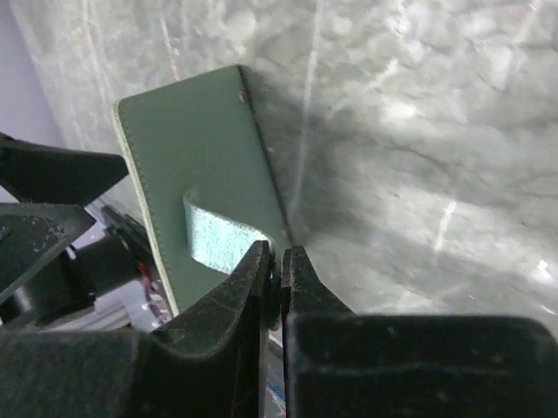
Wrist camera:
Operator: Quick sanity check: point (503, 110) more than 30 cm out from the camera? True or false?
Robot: false
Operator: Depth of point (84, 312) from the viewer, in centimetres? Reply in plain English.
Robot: The z-distance from the camera to point (84, 312) is 51.2 cm.
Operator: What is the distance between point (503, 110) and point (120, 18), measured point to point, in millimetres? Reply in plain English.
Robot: From point (503, 110) to point (120, 18) it is 288 mm.
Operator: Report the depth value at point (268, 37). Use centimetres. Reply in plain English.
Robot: Point (268, 37) has a depth from the camera of 19.2 cm.
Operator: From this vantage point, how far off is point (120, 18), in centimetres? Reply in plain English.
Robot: Looking through the camera, point (120, 18) is about 32.1 cm away.
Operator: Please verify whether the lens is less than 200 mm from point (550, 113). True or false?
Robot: true
